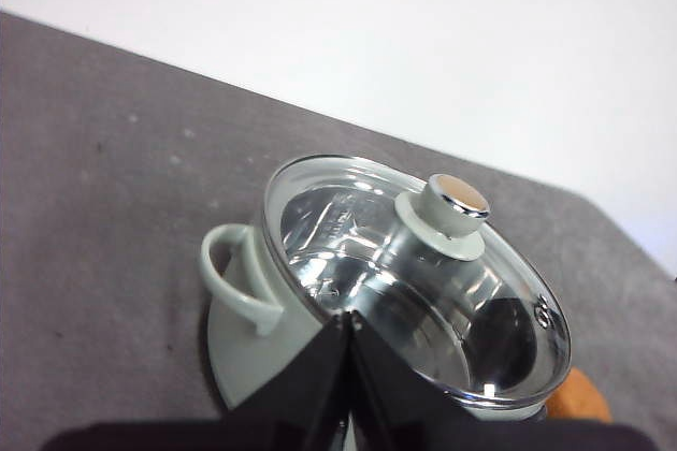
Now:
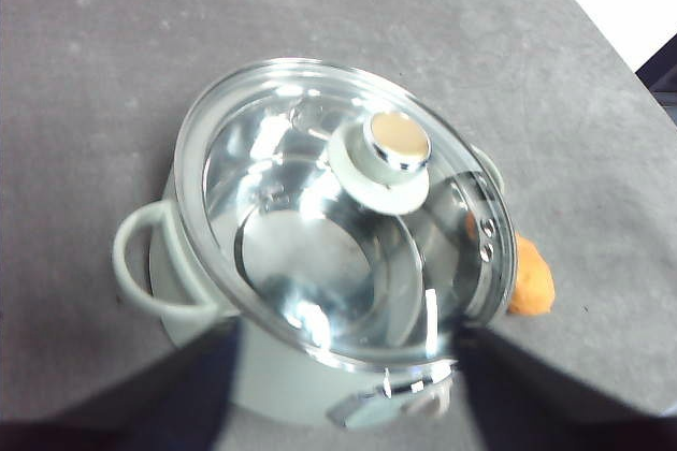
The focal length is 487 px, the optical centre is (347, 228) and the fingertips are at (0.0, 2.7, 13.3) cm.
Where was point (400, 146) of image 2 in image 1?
[463, 199]
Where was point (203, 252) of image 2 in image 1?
[279, 257]
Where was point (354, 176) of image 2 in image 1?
[419, 224]
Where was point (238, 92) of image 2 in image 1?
[320, 173]
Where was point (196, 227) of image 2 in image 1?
[275, 240]
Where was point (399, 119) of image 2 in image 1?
[461, 185]
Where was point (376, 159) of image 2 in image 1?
[442, 203]
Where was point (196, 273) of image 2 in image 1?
[268, 278]
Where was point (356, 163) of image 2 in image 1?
[422, 216]
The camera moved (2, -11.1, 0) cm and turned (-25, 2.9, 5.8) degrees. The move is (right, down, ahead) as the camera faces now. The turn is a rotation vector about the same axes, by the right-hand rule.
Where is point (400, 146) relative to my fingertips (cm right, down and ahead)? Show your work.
In image 1: (463, 199)
Lens distortion: small
Corrected for the turn = (463, 199) rotated by (25, -2.9, -5.8) degrees = (435, -46)
Disparity in y = -46 - 146 = -192 px
Pixels from centre = -46 - 228 = -274 px
Depth = (focal length * move down - pixels from centre * move ahead) / disparity = (487 * (-11.1) - (-274) * 0) / (-192) = (-5405.7 - 0) / (-192) = -5405.7 / (-192) = 28.2 cm
Right of the camera = (x - centre x) * depth / focal length = (400 - 347) * 28.2 / 487 = 3.1 cm
Down from the camera = (y - centre y) * depth / focal length = (146 - 228) * 28.2 / 487 = -4.7 cm
Offset = (right, down, depth) - fingertips = (3.1, -4.7, 28.2) - (0.0, 2.7, 13.3) = (3.1, -7.4, 14.9) cm
Between the fingers? no
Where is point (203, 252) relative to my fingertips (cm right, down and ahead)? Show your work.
In image 1: (279, 257)
Lens distortion: small
Corrected for the turn = (279, 257) rotated by (25, -2.9, -5.8) degrees = (240, 44)
Disparity in y = 44 - 252 = -208 px
Pixels from centre = 44 - 228 = -184 px
Depth = (focal length * move down - pixels from centre * move ahead) / disparity = (487 * (-11.1) - (-184) * 0) / (-208) = (-5405.7 - 0) / (-208) = -5405.7 / (-208) = 26.0 cm
Right of the camera = (x - centre x) * depth / focal length = (203 - 347) * 26.0 / 487 = -7.7 cm
Down from the camera = (y - centre y) * depth / focal length = (252 - 228) * 26.0 / 487 = 1.3 cm
Offset = (right, down, depth) - fingertips = (-7.7, 1.3, 26.0) - (0.0, 2.7, 13.3) = (-7.7, -1.4, 12.7) cm
Between the fingers? no
